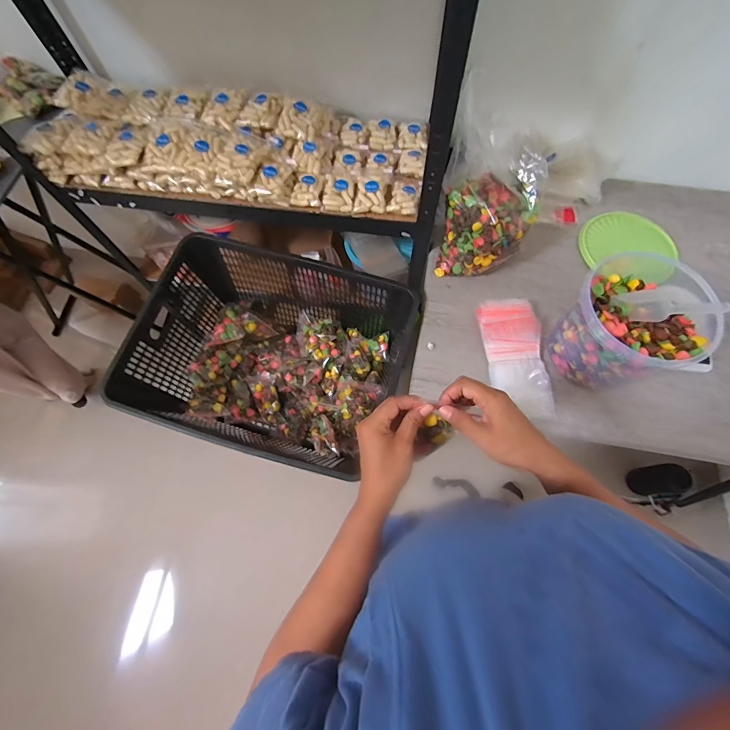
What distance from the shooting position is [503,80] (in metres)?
0.77

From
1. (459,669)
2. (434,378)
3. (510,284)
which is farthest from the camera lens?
(510,284)

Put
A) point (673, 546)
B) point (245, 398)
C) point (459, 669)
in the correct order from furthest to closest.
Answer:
1. point (245, 398)
2. point (673, 546)
3. point (459, 669)

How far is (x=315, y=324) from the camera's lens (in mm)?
955

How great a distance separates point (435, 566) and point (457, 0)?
1.981 feet

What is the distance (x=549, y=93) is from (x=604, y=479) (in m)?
1.23

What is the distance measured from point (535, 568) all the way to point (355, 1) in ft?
3.40

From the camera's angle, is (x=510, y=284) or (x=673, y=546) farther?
(x=510, y=284)

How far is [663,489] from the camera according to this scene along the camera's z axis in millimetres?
1217

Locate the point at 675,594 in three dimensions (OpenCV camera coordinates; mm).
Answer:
(183, 135, 214)

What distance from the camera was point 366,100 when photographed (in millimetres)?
888

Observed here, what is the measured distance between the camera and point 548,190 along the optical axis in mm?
874

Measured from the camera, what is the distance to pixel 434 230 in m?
0.85

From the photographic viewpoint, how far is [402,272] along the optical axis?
3.000 feet

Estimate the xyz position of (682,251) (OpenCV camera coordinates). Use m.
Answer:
(0.734, -0.262, 0.838)

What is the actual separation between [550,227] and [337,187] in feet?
1.70

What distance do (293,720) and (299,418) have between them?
2.437 ft

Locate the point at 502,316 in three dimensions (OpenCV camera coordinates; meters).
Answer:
(0.275, -0.097, 0.725)

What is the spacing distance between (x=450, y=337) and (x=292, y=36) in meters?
0.78

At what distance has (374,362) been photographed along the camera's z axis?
0.91m

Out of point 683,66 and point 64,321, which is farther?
point 64,321

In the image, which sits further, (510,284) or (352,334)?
(352,334)

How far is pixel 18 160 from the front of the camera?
75.0cm
